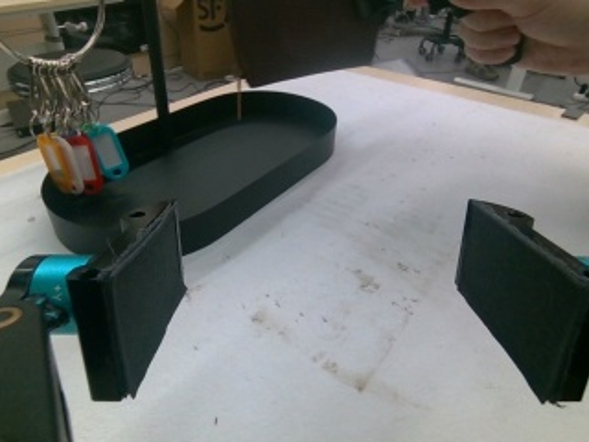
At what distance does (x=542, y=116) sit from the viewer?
1.680 feet

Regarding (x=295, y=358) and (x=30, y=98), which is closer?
(x=295, y=358)

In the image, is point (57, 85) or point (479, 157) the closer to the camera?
point (57, 85)

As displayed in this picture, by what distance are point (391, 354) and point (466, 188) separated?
20.3 centimetres

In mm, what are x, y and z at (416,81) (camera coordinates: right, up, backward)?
(198, 225, -649)

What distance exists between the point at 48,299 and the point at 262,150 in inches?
13.68

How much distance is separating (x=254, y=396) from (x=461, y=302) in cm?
14.0

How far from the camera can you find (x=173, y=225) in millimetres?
99

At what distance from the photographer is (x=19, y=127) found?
6.117 ft

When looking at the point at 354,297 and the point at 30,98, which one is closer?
the point at 354,297

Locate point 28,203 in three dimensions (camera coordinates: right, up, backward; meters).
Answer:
(-0.221, 0.015, -0.324)

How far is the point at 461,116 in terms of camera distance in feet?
1.656

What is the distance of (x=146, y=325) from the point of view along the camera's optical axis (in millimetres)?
81

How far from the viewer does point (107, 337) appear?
69 millimetres

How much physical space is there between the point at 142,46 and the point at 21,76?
1789 millimetres

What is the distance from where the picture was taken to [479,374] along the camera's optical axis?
0.211 m

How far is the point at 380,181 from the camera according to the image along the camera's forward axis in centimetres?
37.0
